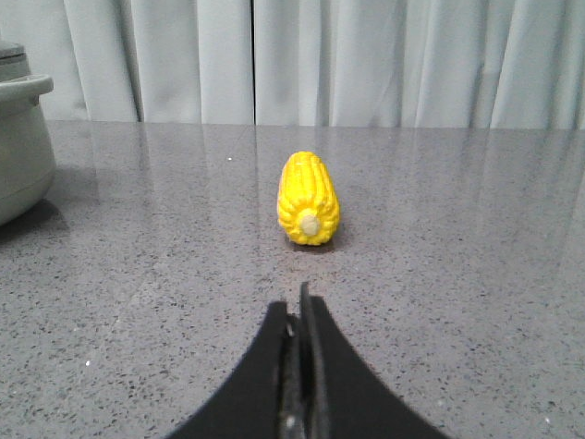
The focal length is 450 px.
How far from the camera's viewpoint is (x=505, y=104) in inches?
28.85

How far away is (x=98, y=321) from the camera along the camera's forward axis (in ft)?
0.902

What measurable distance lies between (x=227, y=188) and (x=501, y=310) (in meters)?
0.296

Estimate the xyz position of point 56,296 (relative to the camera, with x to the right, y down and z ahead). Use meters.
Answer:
(-0.154, 0.050, 0.299)

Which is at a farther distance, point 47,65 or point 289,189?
point 47,65

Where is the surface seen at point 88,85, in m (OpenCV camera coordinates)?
(-0.335, -0.220, 0.745)

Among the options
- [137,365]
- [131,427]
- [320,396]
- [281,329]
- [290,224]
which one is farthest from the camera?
[290,224]

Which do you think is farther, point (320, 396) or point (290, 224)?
point (290, 224)

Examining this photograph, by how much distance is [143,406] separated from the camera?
0.217 meters

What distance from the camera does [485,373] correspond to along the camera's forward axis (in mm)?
238

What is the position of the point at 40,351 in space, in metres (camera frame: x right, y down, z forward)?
(-0.138, 0.072, 0.251)

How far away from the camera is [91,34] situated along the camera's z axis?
708mm

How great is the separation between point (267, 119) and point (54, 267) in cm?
49.4

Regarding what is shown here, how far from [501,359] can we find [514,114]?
604mm

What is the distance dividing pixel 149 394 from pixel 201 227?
188 mm

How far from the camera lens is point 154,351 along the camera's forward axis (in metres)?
0.251

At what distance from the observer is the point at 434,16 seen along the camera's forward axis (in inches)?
26.57

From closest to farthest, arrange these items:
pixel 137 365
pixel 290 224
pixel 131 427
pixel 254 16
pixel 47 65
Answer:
1. pixel 131 427
2. pixel 137 365
3. pixel 290 224
4. pixel 254 16
5. pixel 47 65

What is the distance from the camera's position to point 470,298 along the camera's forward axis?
0.299 m

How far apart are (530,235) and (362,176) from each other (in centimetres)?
19.1

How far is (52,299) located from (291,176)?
19.7cm

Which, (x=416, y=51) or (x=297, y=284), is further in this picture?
(x=416, y=51)

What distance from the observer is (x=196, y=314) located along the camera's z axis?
281 millimetres
